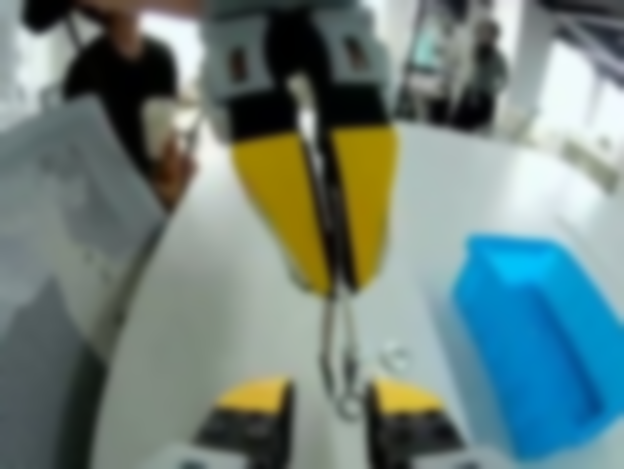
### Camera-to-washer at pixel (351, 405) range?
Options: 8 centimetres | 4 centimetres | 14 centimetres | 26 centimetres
14 centimetres

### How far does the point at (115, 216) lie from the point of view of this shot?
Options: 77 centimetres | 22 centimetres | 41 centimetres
22 centimetres

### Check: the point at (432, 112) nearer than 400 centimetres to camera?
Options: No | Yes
Yes

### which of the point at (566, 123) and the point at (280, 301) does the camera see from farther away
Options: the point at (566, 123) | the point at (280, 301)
the point at (566, 123)

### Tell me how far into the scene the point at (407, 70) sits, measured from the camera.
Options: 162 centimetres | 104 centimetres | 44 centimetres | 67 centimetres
162 centimetres

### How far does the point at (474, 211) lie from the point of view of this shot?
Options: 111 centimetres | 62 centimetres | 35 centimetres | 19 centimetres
35 centimetres

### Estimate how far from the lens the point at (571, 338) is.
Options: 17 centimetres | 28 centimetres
17 centimetres

